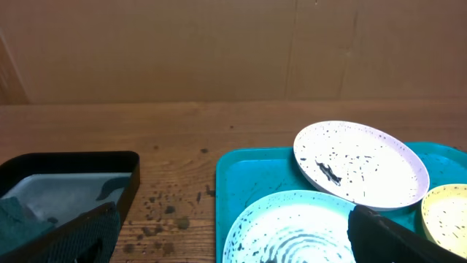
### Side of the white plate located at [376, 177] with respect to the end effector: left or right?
Confirmed: right.

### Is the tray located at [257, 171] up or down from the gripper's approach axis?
In the tool frame, pointing straight at the tray located at [257, 171] requires the gripper to move down.

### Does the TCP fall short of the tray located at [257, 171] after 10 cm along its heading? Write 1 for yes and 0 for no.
1

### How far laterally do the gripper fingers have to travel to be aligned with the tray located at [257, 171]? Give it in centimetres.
3.6 cm to the right, more or less.

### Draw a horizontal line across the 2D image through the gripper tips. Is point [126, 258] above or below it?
In the 2D image, point [126, 258] is below the gripper tips.

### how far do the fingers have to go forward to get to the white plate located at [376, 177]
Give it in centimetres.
Around 20.8 cm to go.

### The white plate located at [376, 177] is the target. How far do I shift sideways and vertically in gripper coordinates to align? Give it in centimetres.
You'd move 20.8 cm to the right and 13.9 cm down.

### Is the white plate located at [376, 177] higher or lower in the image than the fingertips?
The white plate located at [376, 177] is higher in the image.

